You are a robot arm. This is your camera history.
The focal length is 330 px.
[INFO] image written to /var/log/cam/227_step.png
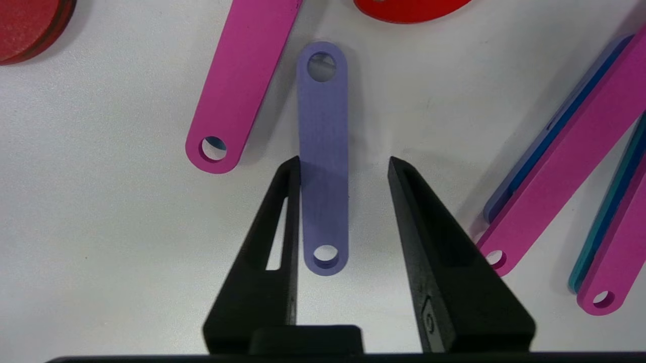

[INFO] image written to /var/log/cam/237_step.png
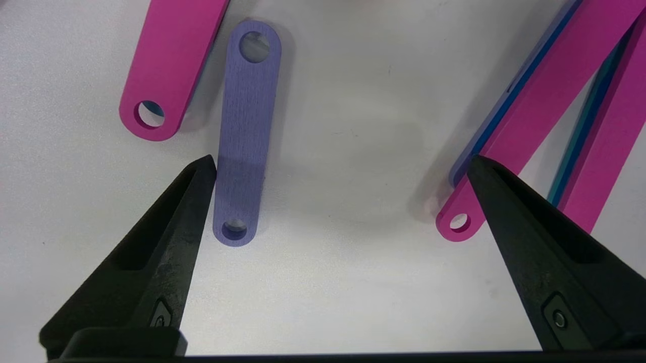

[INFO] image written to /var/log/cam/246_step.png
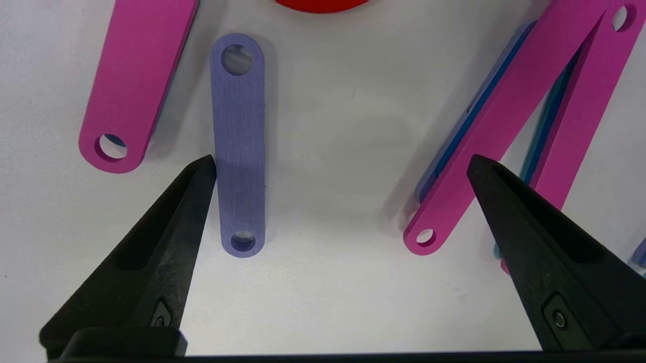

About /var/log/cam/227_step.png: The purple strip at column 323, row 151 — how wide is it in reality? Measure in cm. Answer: 1.8 centimetres
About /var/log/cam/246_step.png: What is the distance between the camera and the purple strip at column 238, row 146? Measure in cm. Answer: 11.9 centimetres
